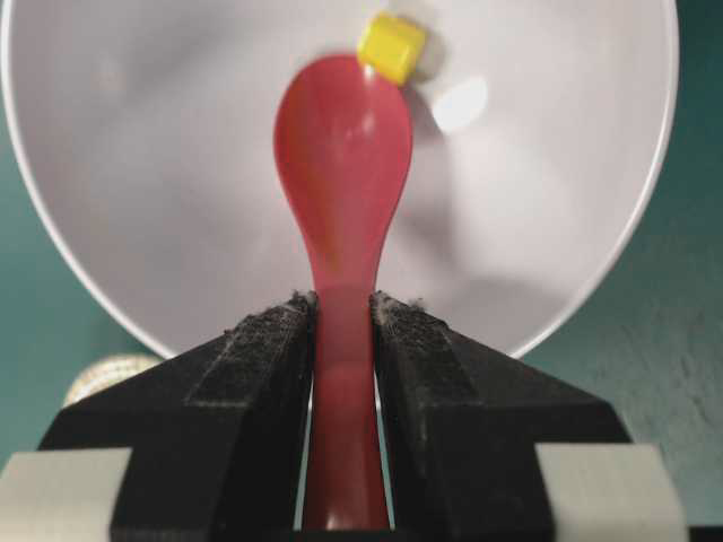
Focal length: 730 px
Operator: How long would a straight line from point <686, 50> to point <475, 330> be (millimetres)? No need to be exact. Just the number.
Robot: 104
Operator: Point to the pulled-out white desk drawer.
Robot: No pulled-out white desk drawer visible
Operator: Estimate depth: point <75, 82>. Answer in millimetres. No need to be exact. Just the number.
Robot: 188
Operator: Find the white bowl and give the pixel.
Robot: <589, 226>
